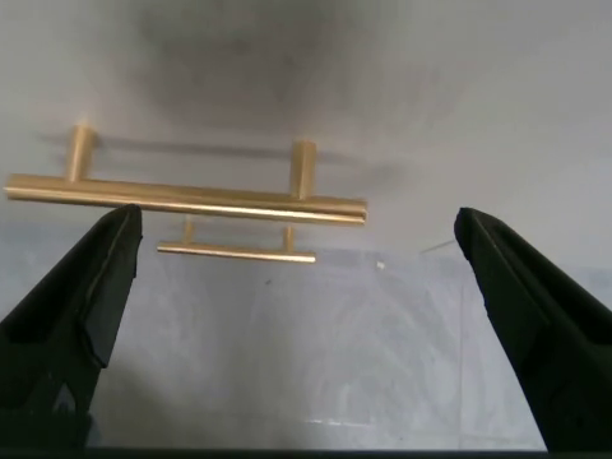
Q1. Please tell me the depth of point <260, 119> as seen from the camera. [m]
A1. Estimated at 0.163 m.

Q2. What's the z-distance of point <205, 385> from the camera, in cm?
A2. About 56.6 cm from the camera.

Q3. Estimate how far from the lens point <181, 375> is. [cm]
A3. Estimated at 56.5 cm.

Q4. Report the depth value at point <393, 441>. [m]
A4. Depth: 0.578 m.

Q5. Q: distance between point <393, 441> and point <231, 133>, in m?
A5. approx 0.540 m

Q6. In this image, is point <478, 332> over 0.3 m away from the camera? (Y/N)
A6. Y

